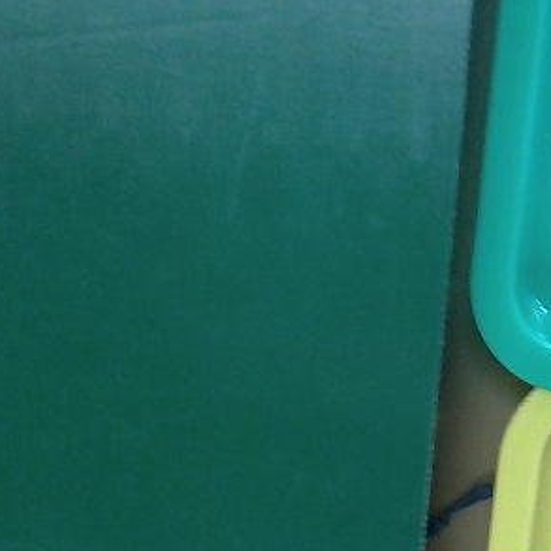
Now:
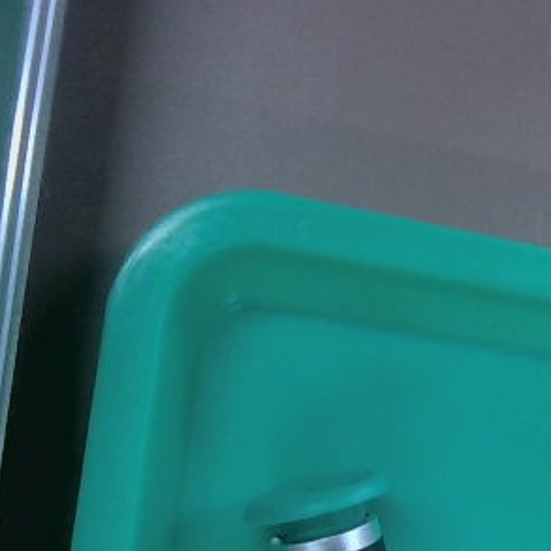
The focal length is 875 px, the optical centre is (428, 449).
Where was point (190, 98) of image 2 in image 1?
out of view
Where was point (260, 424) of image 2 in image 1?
out of view
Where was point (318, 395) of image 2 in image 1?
out of view
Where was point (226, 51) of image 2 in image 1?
out of view
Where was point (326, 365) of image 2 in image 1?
out of view
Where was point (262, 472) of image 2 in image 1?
out of view
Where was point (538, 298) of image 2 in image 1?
out of view
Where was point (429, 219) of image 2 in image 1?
out of view
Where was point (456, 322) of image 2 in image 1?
out of view
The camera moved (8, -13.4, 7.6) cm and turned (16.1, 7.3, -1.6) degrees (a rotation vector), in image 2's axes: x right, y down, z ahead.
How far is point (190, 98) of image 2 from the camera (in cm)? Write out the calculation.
In image 1: out of view, so can't triangulate
Estimated depth ≈ 24.5 cm
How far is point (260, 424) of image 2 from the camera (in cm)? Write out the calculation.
In image 1: out of view, so can't triangulate
Estimated depth ≈ 24.7 cm
